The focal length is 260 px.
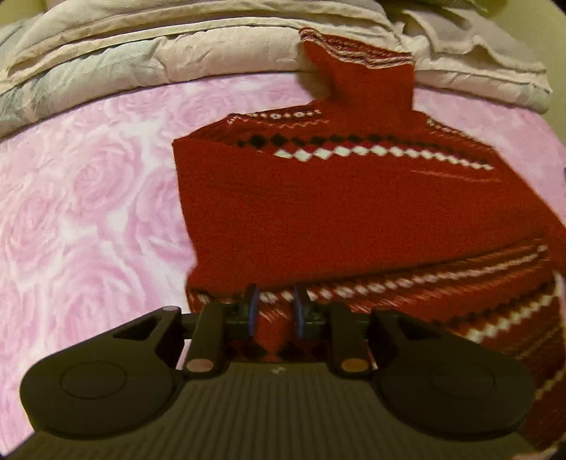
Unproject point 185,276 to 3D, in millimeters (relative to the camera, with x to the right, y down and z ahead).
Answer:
(-73, 39, 195)

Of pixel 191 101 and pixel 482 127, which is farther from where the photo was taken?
pixel 482 127

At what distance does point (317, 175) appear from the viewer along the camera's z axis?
9.38 inches

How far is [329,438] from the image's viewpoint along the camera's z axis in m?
0.037

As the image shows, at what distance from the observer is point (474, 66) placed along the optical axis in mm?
360

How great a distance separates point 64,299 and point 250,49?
0.381 metres

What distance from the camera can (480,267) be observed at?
7.75 inches

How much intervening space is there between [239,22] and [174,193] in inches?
10.95

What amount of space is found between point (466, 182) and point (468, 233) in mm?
78

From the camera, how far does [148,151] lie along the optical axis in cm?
26.3

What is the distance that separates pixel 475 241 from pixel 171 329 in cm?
27.2

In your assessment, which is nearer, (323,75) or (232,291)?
(232,291)

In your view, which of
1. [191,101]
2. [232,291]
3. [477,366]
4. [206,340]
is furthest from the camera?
[191,101]

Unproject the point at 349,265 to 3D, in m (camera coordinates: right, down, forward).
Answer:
(0.054, 0.030, 0.195)

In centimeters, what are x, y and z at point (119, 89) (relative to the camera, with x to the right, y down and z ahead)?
(-25.0, -21.5, 31.7)

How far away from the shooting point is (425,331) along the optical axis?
2.79 inches

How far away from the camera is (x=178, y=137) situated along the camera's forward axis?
27.7 centimetres

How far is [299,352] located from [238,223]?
0.355 ft

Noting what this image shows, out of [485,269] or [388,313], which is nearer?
[388,313]

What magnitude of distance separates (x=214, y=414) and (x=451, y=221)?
0.261 metres

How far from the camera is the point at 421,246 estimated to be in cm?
20.6

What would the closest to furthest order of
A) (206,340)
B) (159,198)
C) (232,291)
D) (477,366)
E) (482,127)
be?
(477,366)
(206,340)
(232,291)
(159,198)
(482,127)

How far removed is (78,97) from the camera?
0.968 feet
